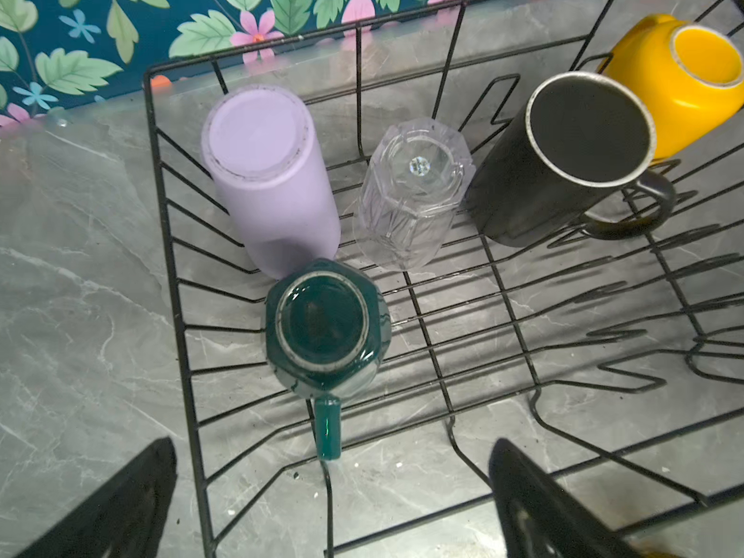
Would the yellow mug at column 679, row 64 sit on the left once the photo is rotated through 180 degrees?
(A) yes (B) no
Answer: A
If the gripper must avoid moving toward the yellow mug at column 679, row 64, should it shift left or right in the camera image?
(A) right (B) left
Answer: B
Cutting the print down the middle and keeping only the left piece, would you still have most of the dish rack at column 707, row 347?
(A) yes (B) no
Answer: B
